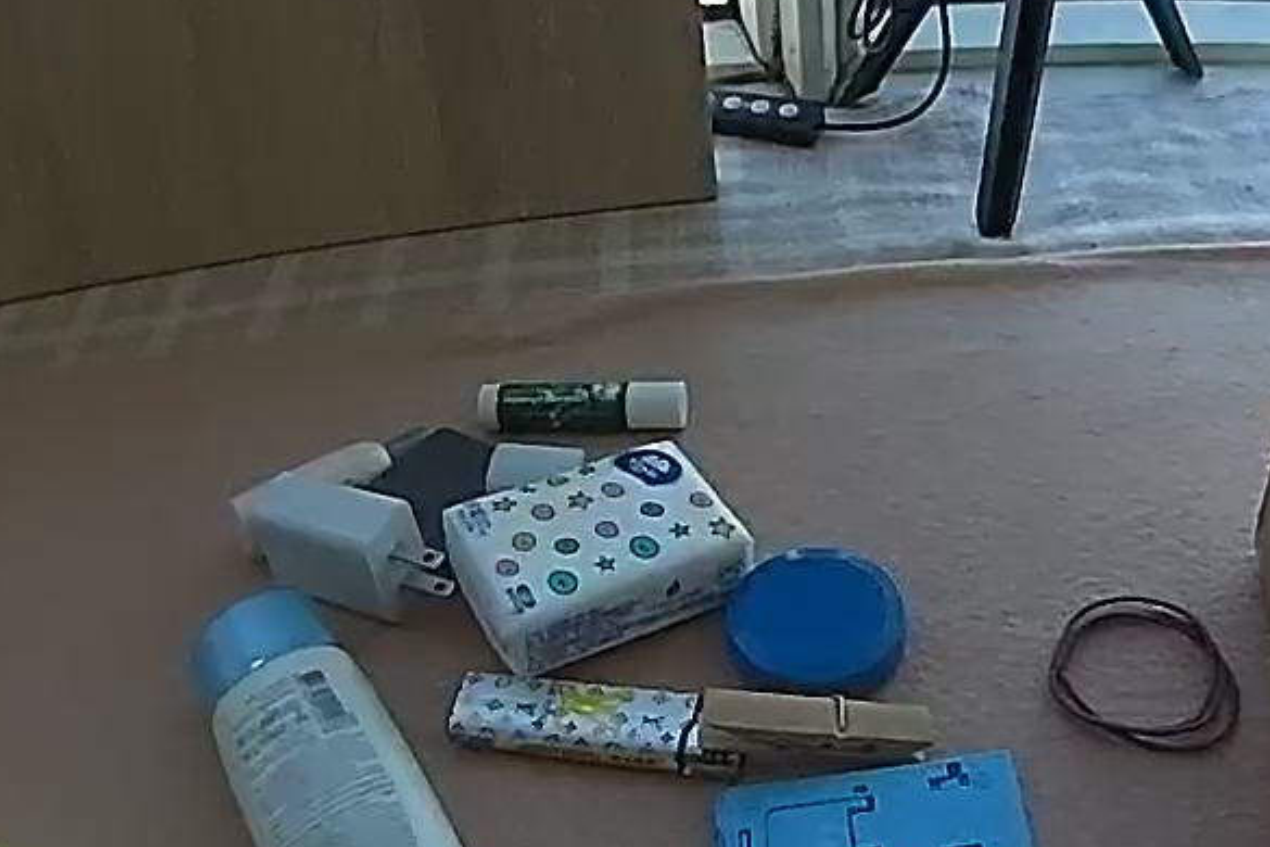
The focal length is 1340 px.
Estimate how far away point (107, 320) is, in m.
0.52
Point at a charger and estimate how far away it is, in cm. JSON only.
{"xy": [333, 535], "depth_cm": 37.1}
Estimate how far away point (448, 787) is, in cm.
34.5
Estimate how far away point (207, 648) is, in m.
0.35
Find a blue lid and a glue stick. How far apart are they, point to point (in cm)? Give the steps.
Blue lid: at (815, 615), depth ≈ 36.7 cm
Glue stick: at (587, 398), depth ≈ 43.8 cm
Difference in the image plane ≈ 10.0 cm
Depth difference = 43.8 − 36.7 = 7.1 cm
Distance = √(difference in the image plane² + depth difference²) = √(10.0² + 7.1²) = 12.3 cm
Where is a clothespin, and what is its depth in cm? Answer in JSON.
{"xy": [841, 726], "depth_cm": 33.6}
